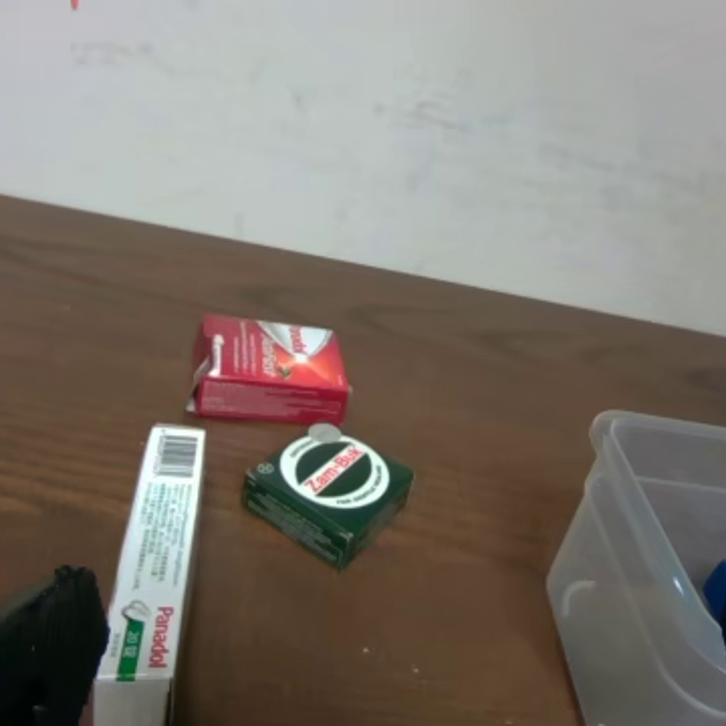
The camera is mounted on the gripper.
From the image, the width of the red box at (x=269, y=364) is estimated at 3 in.
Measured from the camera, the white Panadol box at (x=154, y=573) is 9 in away.
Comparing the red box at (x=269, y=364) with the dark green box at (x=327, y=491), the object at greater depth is the red box.
